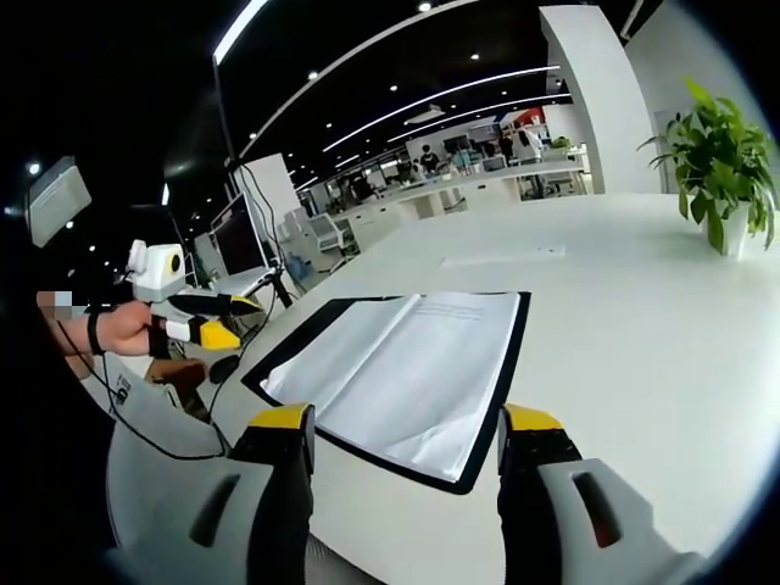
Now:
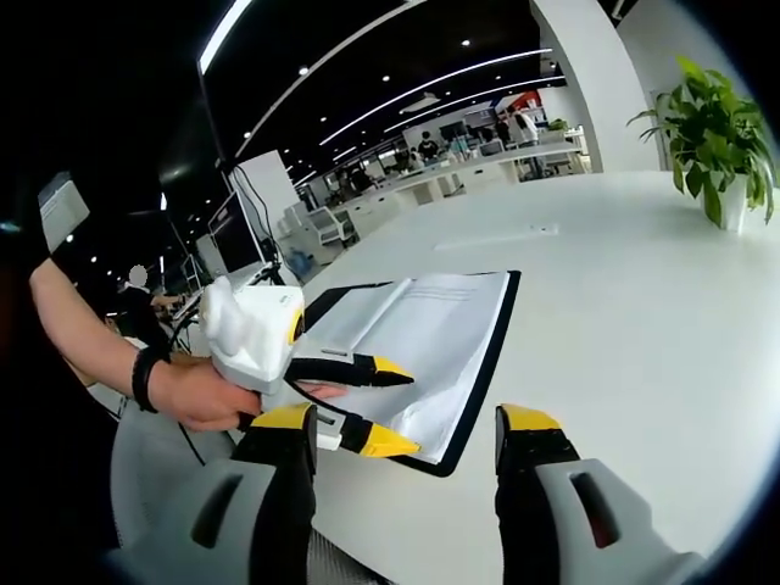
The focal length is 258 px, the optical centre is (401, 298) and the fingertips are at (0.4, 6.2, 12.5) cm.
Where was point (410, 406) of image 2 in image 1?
[430, 429]
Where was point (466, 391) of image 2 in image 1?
[482, 412]
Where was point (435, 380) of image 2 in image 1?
[451, 399]
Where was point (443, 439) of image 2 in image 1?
[460, 458]
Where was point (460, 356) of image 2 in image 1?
[474, 375]
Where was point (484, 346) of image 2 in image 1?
[498, 366]
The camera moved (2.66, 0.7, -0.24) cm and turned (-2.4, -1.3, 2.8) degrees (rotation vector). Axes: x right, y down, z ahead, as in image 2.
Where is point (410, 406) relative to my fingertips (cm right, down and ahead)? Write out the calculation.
Match in image 1: (430, 429)
Lens distortion: too large to triangulate
Depth: about 23.1 cm
Right of the camera: about 0.8 cm
Down from the camera: about 10.3 cm
From the fingertips = (right, down, depth) - fingertips = (0.8, 10.3, 23.1) - (0.4, 6.2, 12.5) = (0.4, 4.1, 10.6) cm
Would closing now pinch that exact spot? no
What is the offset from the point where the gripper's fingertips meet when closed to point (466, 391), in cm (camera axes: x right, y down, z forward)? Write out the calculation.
Match in image 1: (482, 412)
Lens distortion: too large to triangulate
Depth: about 22.7 cm
Right of the camera: about 6.1 cm
Down from the camera: about 8.8 cm
From the fingertips = (right, down, depth) - fingertips = (6.1, 8.8, 22.7) - (0.4, 6.2, 12.5) = (5.7, 2.6, 10.2) cm
Would closing now pinch that exact spot? no
